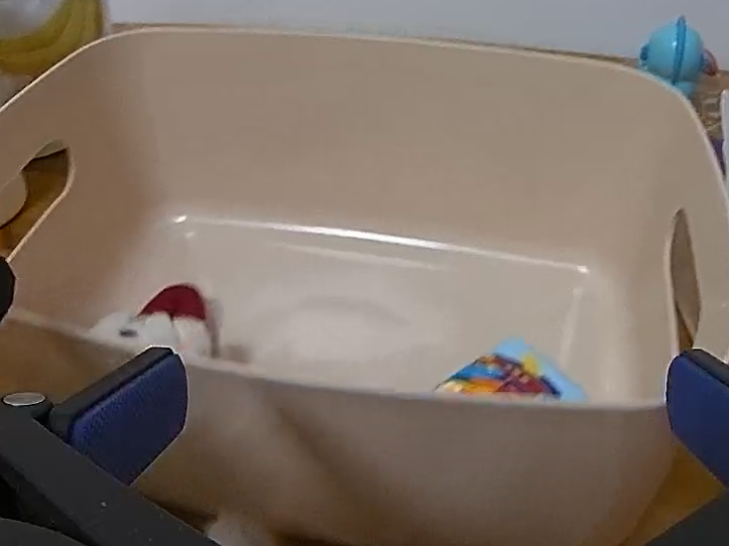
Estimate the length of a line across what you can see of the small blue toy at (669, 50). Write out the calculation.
Physical size ≈ 4.8 cm
Endpoints: (652, 33), (699, 80)
Size in the image = √((699 - 652)² + (80 - 33)²) = 66 px
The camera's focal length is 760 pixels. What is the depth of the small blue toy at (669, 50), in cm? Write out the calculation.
Distance = focal length × physical size / size in the image = 760 × 4.8 / 66 = 55.3 cm
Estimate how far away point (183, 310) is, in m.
0.34
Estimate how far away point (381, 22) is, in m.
0.64
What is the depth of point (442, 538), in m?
0.24
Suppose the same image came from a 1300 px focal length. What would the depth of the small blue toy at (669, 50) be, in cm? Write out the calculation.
Distance = focal length × physical size / size in the image = 1300 × 4.8 / 66 = 94.5 cm
